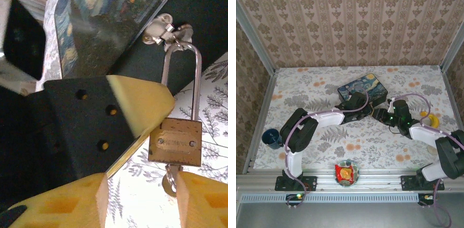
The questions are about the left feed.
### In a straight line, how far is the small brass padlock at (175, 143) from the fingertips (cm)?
3.0 cm

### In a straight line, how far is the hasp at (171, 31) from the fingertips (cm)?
9.3 cm

